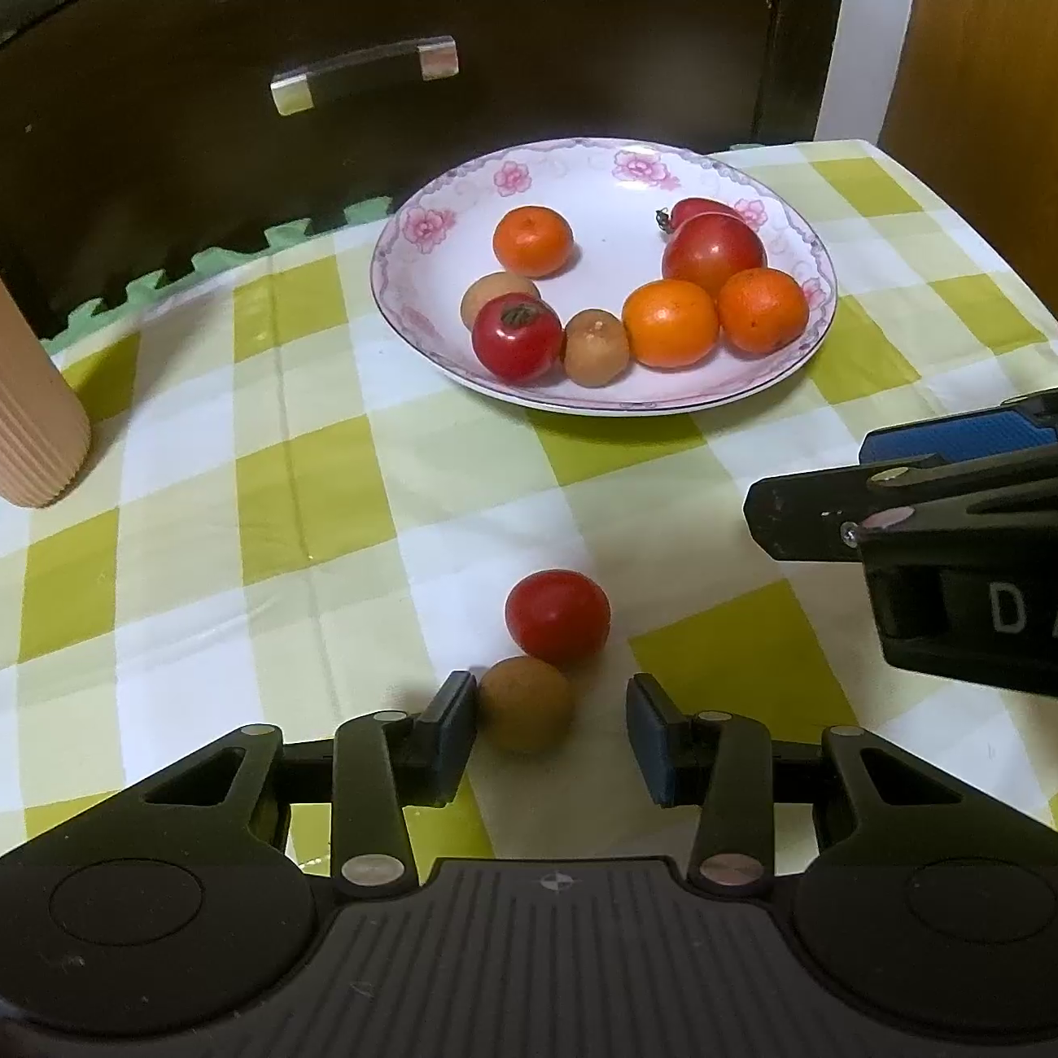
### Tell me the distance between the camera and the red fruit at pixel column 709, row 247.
19.8 centimetres

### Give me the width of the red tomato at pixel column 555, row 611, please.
2.8 centimetres

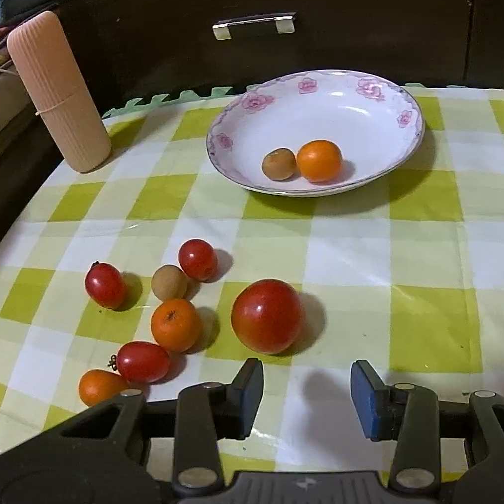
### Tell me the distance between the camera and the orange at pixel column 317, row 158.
25.9 centimetres

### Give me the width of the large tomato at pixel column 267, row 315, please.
4.1 centimetres

